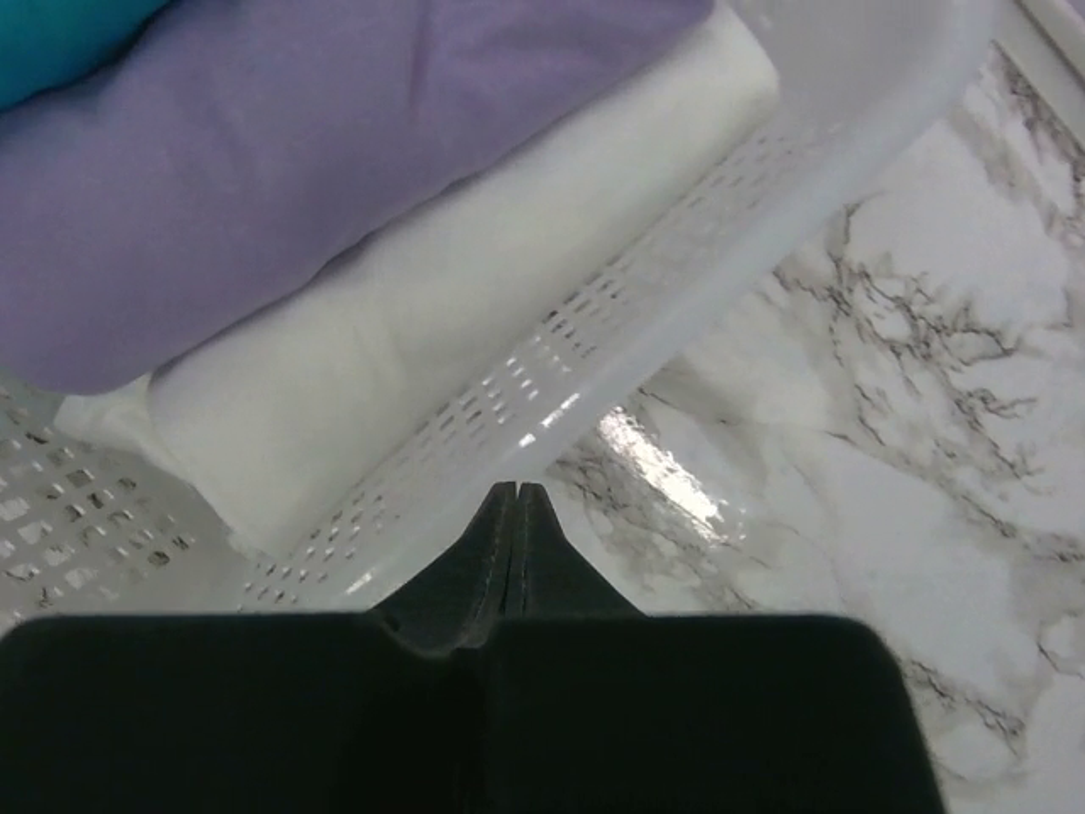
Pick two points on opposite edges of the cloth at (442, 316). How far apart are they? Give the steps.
Physical size ≈ 22.4 cm
Endpoints: (179, 475), (756, 127)
Apparent size = √((756 − 179)² + (475 − 127)²) = 674 px
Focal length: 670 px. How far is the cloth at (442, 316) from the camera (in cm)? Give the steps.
Depth = focal length × physical size ÷ apparent size = 670 × 22.4 ÷ 674 = 22.3 cm
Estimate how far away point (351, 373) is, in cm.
21.2
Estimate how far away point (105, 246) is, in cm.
17.7
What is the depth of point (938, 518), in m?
0.295
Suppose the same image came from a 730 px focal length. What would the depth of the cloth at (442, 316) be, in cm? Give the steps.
Depth = focal length × physical size ÷ apparent size = 730 × 22.4 ÷ 674 = 24.3 cm
